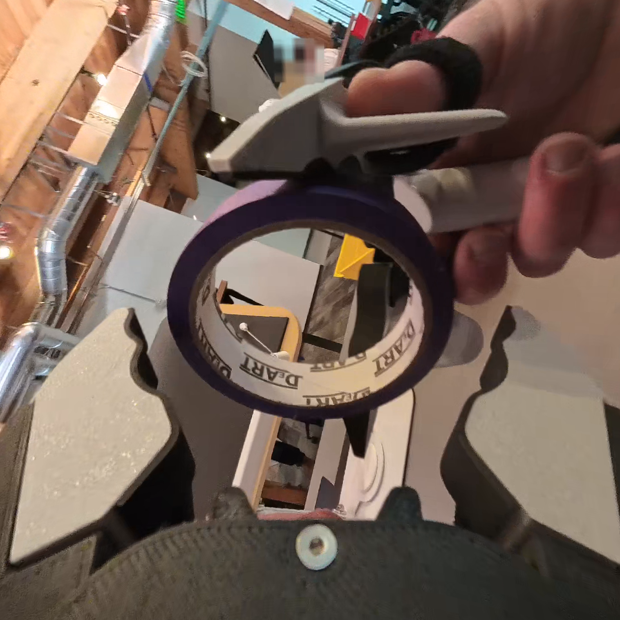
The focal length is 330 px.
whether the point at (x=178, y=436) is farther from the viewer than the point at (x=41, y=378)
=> no
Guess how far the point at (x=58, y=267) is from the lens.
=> 313.2 centimetres
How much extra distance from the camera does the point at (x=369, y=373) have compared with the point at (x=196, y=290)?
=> 2.9 centimetres
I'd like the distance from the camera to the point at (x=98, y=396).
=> 8.0 centimetres
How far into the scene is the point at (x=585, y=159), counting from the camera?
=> 11.1 centimetres
